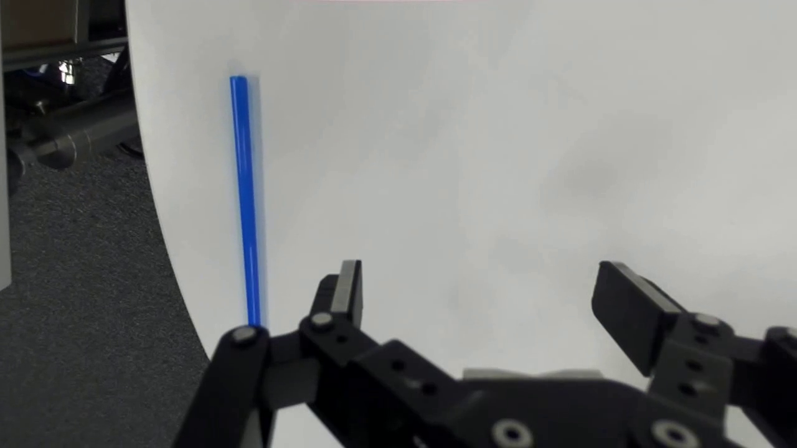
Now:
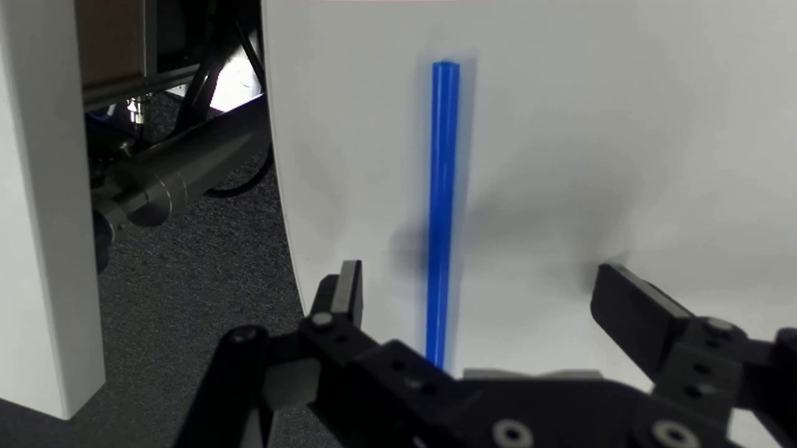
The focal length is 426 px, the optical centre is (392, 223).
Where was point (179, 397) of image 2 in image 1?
[102, 358]
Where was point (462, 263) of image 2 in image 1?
[265, 207]
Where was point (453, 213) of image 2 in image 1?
[256, 172]
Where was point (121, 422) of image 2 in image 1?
[38, 380]
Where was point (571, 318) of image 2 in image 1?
[335, 249]
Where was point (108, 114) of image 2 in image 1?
[40, 72]
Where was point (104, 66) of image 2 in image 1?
[35, 31]
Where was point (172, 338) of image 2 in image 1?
[99, 297]
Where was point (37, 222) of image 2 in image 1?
out of view
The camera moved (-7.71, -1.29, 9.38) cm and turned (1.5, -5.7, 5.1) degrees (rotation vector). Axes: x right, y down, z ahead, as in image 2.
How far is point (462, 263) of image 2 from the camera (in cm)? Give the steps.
In image 1: (265, 207)
Lens distortion: small
With the camera's turn undone = (265, 207) rotated by (-1.5, 5.7, -5.1) degrees = (310, 228)
Disparity in x = 310 − 462 = -152 px
Pixels from centre = 310 − 392 = -82 px
Depth = (focal length × move right − pixels from centre × move ahead) / disparity = (426 × (-7.71) − (-82) × 9.38) / (-152) = (-3284.46 − (-769.16)) / (-152) = -2515.3 / (-152) = 16.5 cm
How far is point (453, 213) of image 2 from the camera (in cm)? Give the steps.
In image 1: (256, 172)
Lens distortion: small
With the camera's turn undone = (256, 172) rotated by (-1.5, 5.7, -5.1) degrees = (298, 195)
Disparity in x = 298 − 453 = -155 px
Pixels from centre = 298 − 392 = -94 px
Depth = (focal length × move right − pixels from centre × move ahead) / disparity = (426 × (-7.71) − (-94) × 9.38) / (-155) = (-3284.46 − (-881.72)) / (-155) = -2402.74 / (-155) = 15.5 cm
